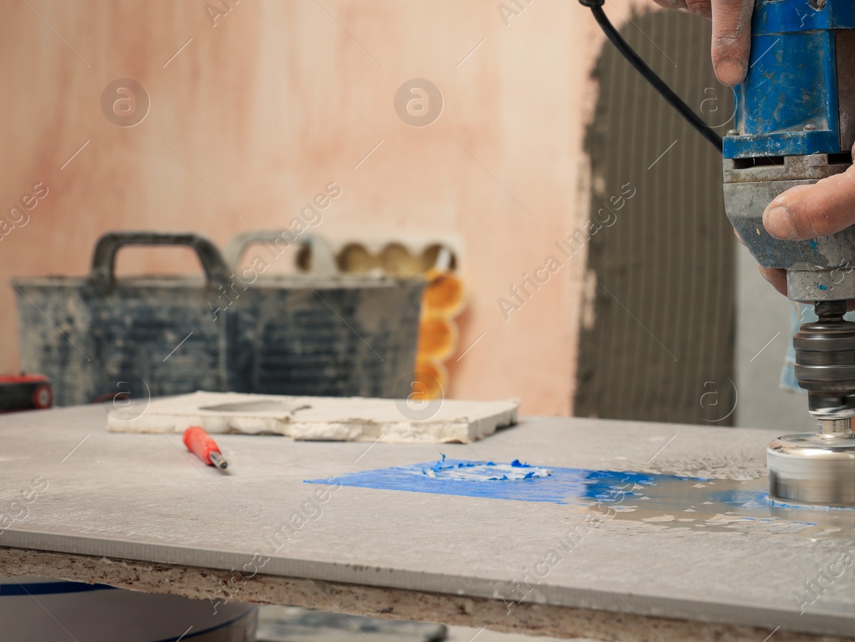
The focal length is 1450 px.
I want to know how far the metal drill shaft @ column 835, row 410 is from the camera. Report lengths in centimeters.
71.3 cm.

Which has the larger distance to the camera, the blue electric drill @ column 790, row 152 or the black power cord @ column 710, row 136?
The black power cord.

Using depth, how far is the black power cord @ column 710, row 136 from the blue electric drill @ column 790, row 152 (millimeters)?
192 mm.

